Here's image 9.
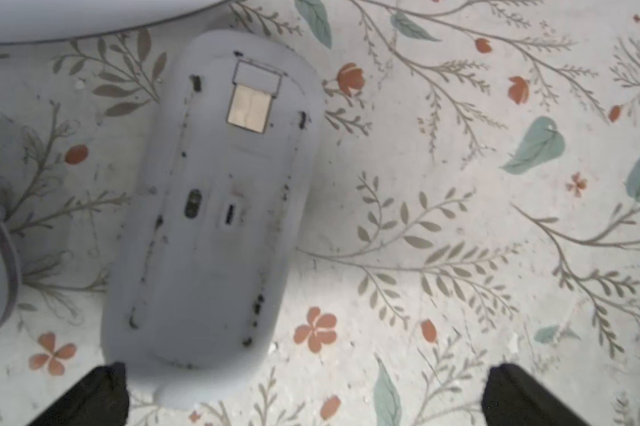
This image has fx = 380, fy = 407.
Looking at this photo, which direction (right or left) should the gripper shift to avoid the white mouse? right
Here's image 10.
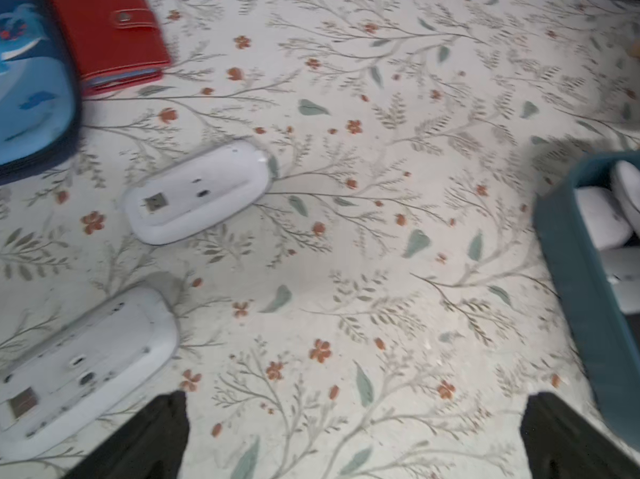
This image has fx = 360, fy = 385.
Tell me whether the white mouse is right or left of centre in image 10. right
